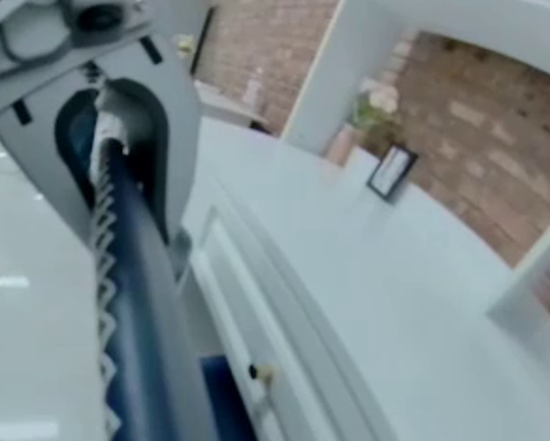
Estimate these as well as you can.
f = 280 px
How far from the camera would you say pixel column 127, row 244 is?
4.1 inches.
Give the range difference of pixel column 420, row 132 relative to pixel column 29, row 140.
31.4 inches.
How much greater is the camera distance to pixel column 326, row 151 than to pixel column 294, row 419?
32.0 inches.
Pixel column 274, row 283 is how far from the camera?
11.6 inches.
